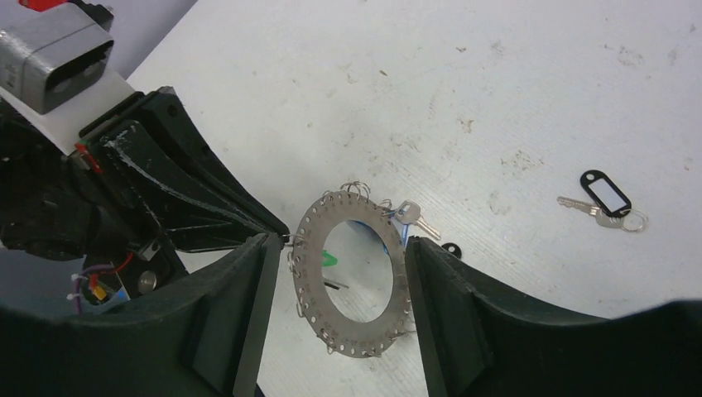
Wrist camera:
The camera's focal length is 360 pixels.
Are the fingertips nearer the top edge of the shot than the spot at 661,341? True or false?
True
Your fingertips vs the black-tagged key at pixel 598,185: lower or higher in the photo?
Lower
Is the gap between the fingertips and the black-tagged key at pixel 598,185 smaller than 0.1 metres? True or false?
False
